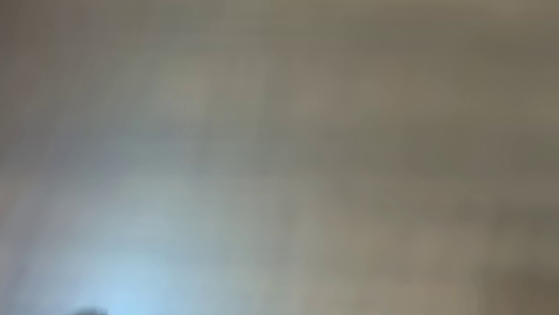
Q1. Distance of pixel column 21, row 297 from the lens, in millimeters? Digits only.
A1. 452

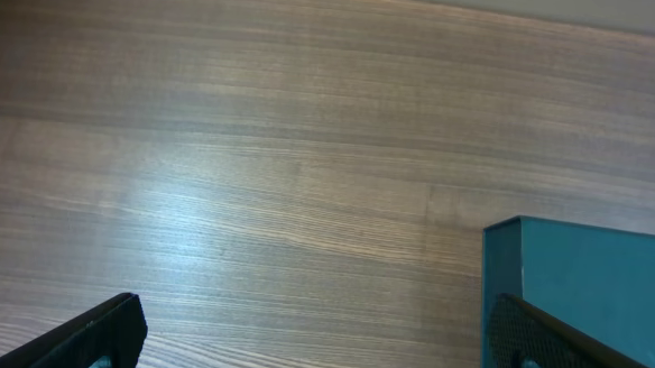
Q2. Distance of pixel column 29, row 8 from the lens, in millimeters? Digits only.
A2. 500

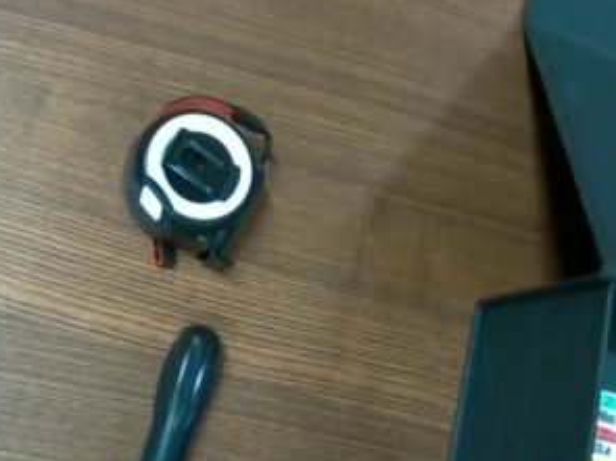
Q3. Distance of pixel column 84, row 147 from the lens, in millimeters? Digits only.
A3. 294

